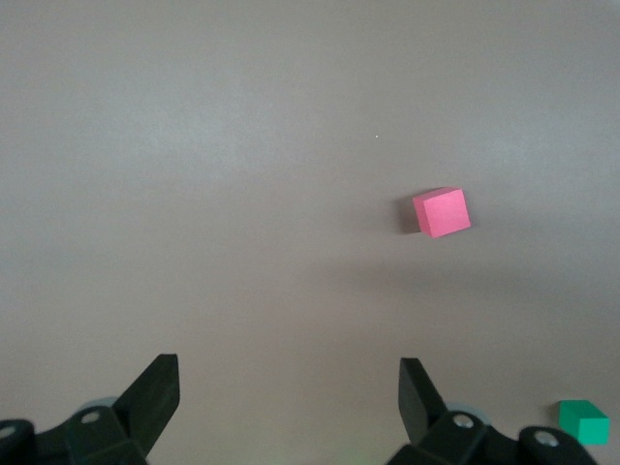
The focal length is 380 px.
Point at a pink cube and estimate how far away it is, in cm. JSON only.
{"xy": [442, 207], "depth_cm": 55.1}
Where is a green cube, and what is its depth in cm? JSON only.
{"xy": [584, 421], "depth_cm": 62.6}
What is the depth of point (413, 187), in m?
0.605
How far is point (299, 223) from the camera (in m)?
0.616
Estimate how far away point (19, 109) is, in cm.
58.5
